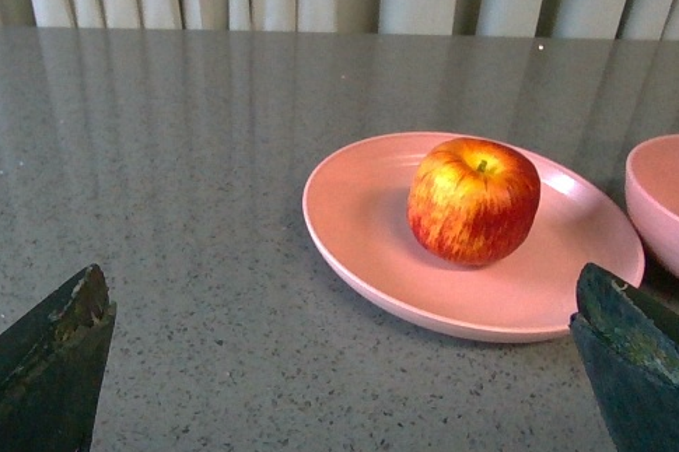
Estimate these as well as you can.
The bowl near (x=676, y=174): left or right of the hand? right
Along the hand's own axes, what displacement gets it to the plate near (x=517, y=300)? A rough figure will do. 12 centimetres to the right, 15 centimetres down and 15 centimetres forward
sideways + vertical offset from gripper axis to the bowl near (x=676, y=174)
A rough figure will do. 25 centimetres to the right and 12 centimetres down
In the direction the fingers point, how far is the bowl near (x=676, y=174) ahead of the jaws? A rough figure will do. 23 centimetres
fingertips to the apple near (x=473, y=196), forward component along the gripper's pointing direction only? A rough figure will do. 16 centimetres
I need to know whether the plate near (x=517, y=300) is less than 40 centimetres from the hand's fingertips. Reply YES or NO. YES
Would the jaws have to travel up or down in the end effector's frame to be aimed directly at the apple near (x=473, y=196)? down
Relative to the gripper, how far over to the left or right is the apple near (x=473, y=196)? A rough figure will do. 9 centimetres to the right
